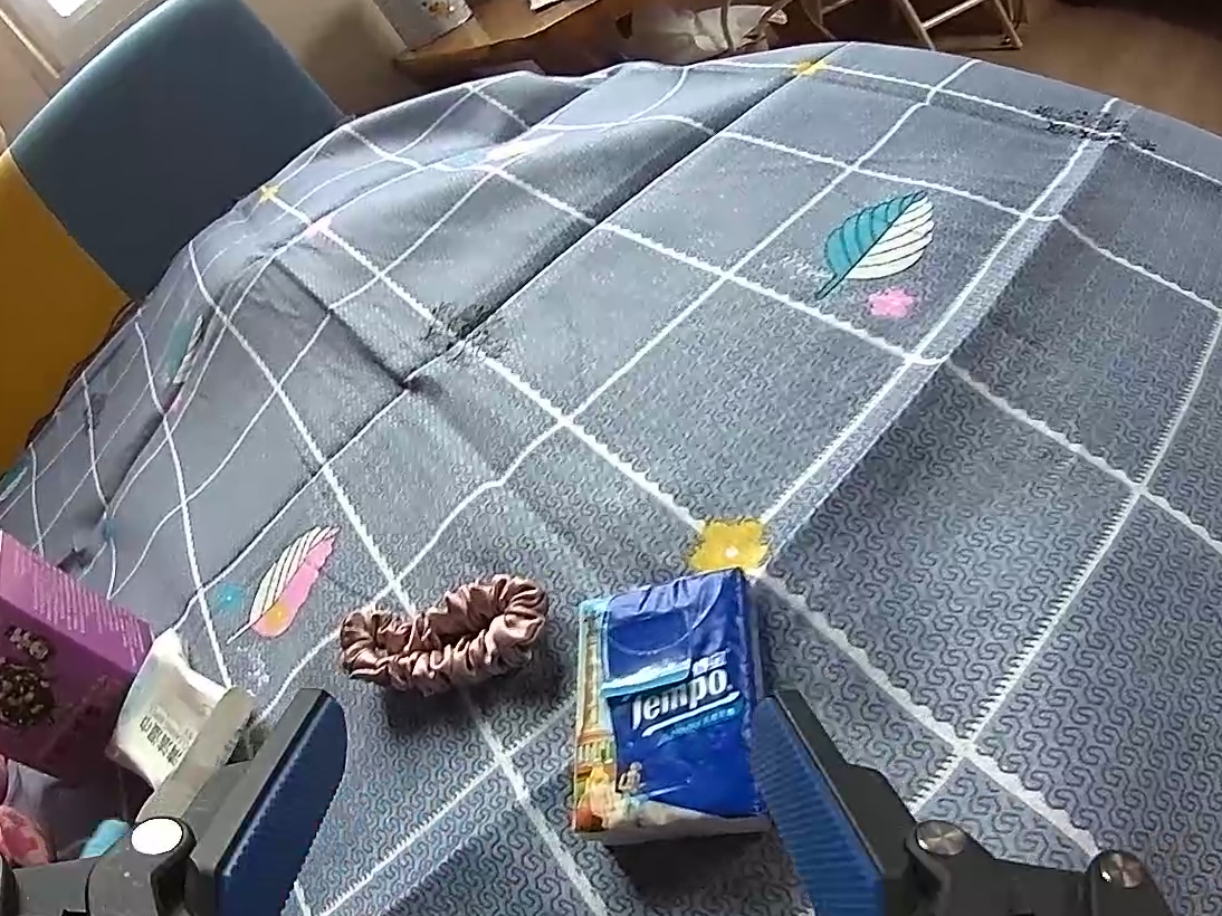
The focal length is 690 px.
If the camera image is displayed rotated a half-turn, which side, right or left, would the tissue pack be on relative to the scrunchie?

left

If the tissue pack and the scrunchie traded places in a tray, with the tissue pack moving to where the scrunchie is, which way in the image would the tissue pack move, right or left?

left

